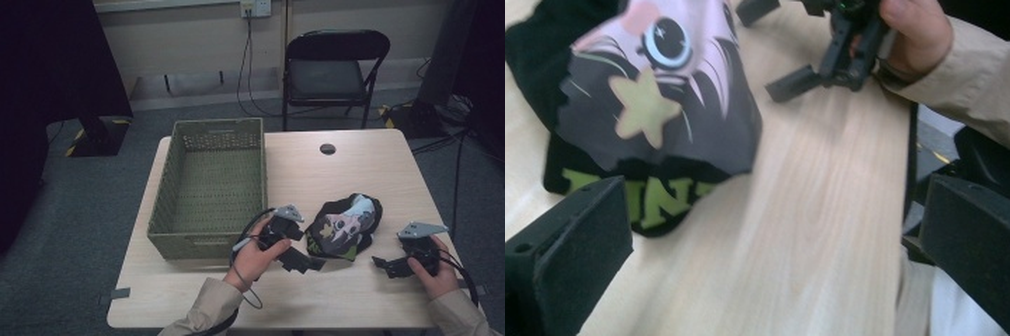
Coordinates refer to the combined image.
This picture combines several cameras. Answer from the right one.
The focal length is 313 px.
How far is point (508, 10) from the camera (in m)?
0.219
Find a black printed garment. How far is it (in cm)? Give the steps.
Pixel: (649, 131)
Edge pixels: (550, 130), (744, 76)
Size in the image = sqrt((744 - 550)^2 + (130 - 76)^2) = 201 px
Physical size ≈ 9.6 cm
Distance from the camera = focal length * physical size / size in the image = 313 * 9.6 / 201 = 14.9 cm
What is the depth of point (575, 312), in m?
0.067
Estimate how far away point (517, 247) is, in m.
0.058
